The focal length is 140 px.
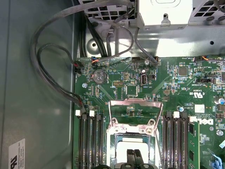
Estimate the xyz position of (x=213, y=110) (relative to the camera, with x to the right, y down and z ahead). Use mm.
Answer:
(150, 35, 204)

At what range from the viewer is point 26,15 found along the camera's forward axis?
12.1 cm

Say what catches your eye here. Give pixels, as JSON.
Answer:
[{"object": "cpu cover", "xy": [135, 102]}]

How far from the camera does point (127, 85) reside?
0.682 ft

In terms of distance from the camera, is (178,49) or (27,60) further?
(178,49)

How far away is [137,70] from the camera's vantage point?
0.207 metres

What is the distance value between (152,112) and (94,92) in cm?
9.0

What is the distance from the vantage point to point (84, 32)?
0.735 feet

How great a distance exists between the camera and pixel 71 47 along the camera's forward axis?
0.211m

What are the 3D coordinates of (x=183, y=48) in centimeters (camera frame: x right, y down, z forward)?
(10.6, -5.8, 20.9)

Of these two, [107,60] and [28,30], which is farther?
[107,60]

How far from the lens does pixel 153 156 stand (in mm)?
206

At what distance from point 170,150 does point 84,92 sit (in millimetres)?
155

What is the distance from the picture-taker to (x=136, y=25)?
8.64 inches

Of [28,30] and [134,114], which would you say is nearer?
[28,30]

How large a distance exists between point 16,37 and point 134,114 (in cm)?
16.6

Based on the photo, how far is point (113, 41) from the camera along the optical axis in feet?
0.716
